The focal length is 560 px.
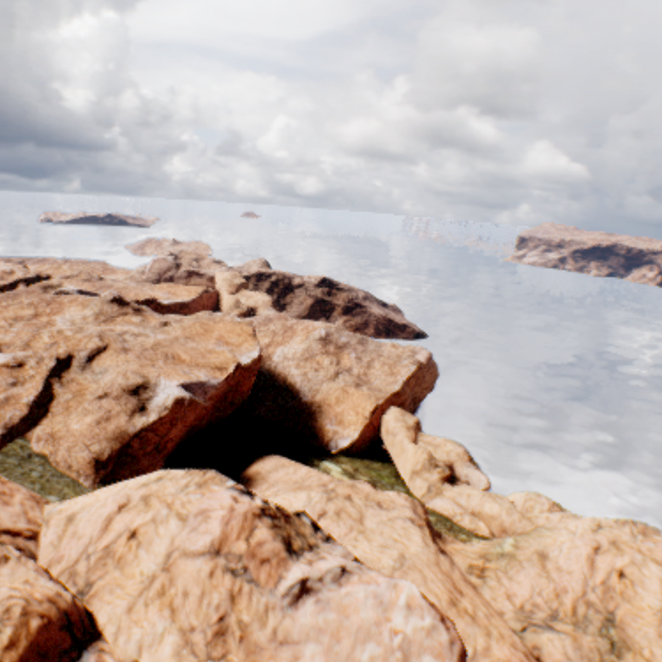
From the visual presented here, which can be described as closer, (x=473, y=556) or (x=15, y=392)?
(x=473, y=556)

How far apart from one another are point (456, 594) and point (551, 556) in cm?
706

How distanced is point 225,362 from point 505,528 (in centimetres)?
2563

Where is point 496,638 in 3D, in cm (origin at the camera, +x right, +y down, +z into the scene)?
(734, 1393, 2936)

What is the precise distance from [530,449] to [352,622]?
49.7m

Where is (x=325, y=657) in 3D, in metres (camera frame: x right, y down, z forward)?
(-0.42, 11.70, 22.43)

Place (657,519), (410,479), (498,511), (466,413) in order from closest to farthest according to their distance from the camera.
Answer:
(498,511) < (410,479) < (657,519) < (466,413)

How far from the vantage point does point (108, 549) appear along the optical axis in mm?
24203

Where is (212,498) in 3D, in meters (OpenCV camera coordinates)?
(-5.59, 7.54, 26.56)

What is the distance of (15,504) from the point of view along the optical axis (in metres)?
26.7

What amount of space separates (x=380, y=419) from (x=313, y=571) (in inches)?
1444

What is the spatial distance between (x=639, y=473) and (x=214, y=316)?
163 feet

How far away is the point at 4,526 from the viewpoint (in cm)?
2424

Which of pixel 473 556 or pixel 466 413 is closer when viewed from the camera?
pixel 473 556

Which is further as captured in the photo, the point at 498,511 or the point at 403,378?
the point at 403,378

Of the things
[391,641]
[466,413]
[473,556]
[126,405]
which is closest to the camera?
[391,641]

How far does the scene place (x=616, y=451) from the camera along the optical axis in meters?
70.9

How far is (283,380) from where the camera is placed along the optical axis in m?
68.1

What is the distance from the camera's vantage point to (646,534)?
36683mm

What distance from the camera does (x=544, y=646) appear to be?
101 ft

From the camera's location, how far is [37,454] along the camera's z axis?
3655 cm

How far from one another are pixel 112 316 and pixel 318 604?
160 feet

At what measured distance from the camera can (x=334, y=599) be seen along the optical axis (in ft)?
78.6
